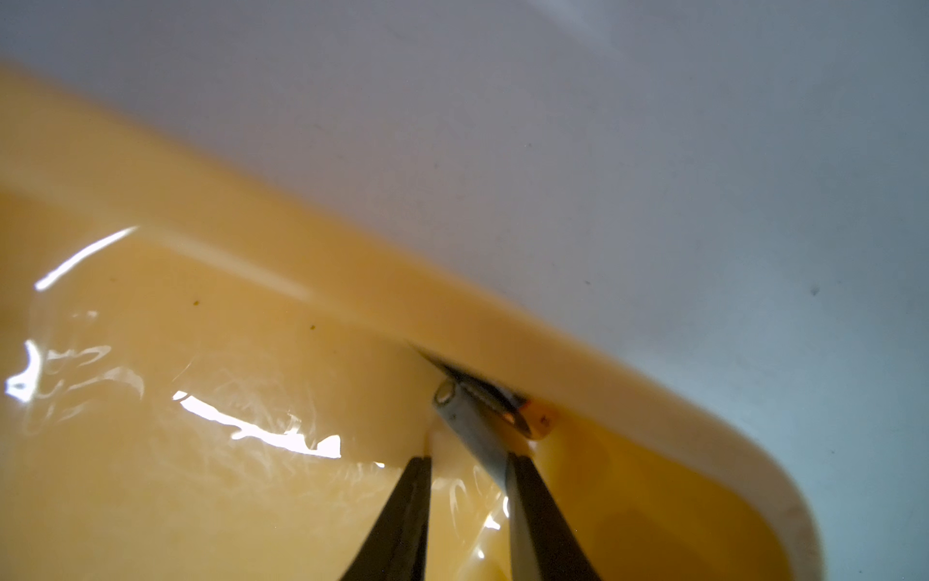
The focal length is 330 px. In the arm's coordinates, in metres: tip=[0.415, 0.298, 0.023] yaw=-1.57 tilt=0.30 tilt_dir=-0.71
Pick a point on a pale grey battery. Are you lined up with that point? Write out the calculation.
Pale grey battery: at (456, 404)
Where the gripper would land: (461, 457)
Offset right in the image ≈ -0.002 m
Offset up in the image ≈ 0.020 m
Image right, in the arm's axes = (cos(yaw), sin(yaw)) = (cos(-1.57), sin(-1.57)) = (0.001, -1.000)
Image up, in the arm's axes = (-sin(yaw), cos(yaw)) = (1.000, 0.001)
Move = offset right × image right + offset up × image up = -0.002 × (0.001, -1.000) + 0.020 × (1.000, 0.001) = (0.020, 0.002) m
New position = tip + move = (0.415, 0.298) + (0.020, 0.002) = (0.435, 0.300) m
Distance to move = √(0.020² + 0.002²) = 0.02010 m
Lined up (within 0.02 m)? 0.02010 ≥ 0.02, so no
